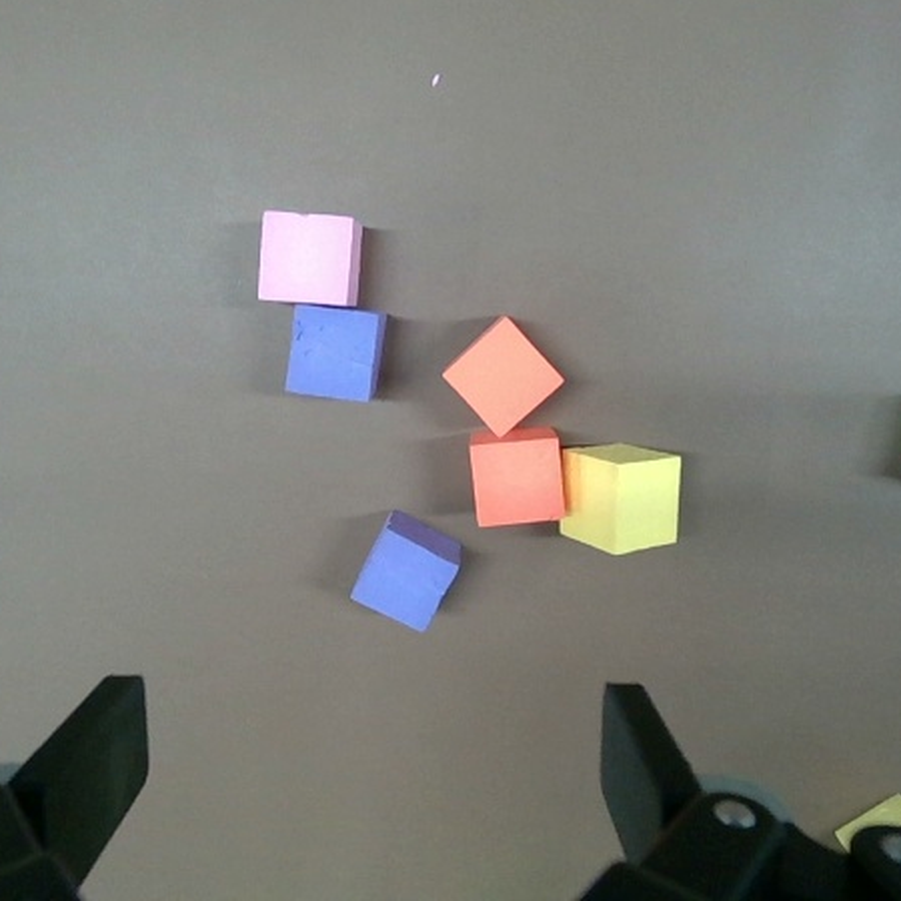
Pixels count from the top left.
The gripper's remaining advance to be level with the yellow block at <621, 485> is 36 cm.
The distance from the fingertips to the pink block at <309, 255> is 41 cm.
Along the tool axis, the orange block at <501, 375> sits beyond the tool tip by 38 cm.
